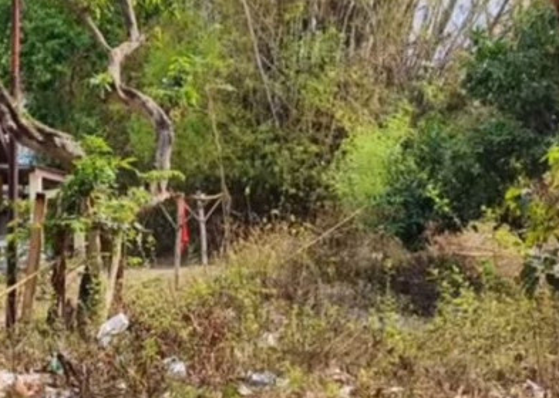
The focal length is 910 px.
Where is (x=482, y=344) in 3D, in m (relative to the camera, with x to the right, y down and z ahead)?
(1.39, 1.00, 6.27)

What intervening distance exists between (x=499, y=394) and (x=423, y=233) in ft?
22.4

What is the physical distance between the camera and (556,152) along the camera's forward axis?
12.9 feet

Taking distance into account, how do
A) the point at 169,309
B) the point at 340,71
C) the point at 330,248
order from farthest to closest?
the point at 340,71 → the point at 330,248 → the point at 169,309

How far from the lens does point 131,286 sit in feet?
26.9

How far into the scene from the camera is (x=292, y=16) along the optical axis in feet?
53.5

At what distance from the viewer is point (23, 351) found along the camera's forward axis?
239 inches

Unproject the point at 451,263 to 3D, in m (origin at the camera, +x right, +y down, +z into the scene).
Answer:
(2.07, 0.78, 11.06)

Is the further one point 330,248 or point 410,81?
point 410,81

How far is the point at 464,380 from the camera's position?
562cm

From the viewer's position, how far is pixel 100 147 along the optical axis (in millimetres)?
7338

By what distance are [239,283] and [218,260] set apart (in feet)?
9.43

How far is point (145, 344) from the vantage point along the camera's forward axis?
17.8 ft

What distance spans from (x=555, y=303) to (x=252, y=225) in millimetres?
6972

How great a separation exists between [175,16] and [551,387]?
695 centimetres

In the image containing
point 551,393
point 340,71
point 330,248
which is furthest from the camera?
point 340,71

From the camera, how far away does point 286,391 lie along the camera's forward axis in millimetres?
5172

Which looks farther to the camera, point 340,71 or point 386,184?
point 340,71

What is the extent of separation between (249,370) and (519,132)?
23.8 ft

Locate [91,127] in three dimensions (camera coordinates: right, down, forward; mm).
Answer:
(-4032, -1541, 19527)

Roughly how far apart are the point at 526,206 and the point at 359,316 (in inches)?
161

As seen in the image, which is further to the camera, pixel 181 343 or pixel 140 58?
pixel 140 58

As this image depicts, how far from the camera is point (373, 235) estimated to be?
12097 mm
